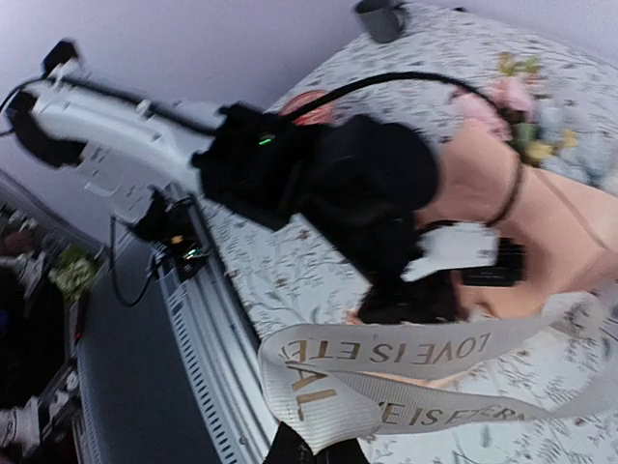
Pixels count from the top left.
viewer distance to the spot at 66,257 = 757 mm
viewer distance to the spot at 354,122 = 189 mm
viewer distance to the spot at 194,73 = 638 mm
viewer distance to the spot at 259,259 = 500 mm
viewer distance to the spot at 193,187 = 244 mm
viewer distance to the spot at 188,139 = 221 mm
